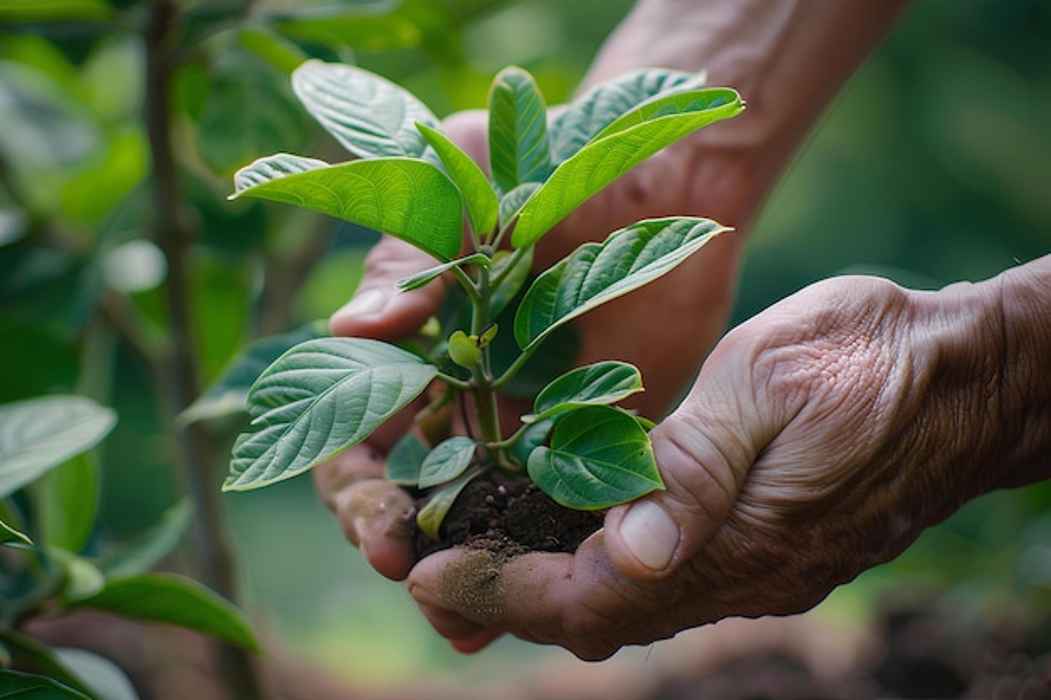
### Could you work out the distance between the spot at column 254, row 459 and the dark soil clump at pixel column 511, row 519 in cm? Format: JSON
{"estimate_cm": 8.9}

### Find the depth of the green leaf at pixel column 618, row 156. Report lengths in cm. Format: JSON
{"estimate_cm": 42.7}

### Give the range difference of the spot at column 247, row 130 relative to the dark soil clump at pixel column 511, row 519. Report lengths in cm. Format: JSON
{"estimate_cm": 15.6}

### depth of the young plant at pixel column 486, row 282
Report lengths in cm. Format: JSON
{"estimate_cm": 46.9}

### I need to know if the spot at column 254, row 459 is closer than 80 centimetres to the camera. Format: JSON
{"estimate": true}

